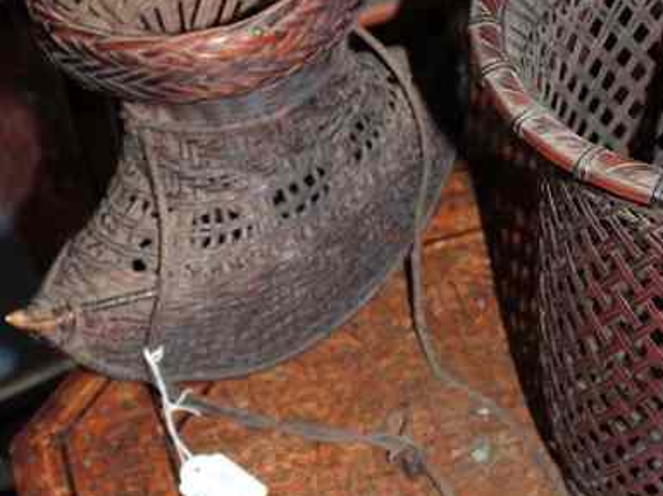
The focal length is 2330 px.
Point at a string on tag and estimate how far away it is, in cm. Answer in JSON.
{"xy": [167, 402], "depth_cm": 124.6}
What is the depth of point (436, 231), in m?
1.38
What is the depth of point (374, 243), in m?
1.30
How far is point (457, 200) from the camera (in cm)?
140.2
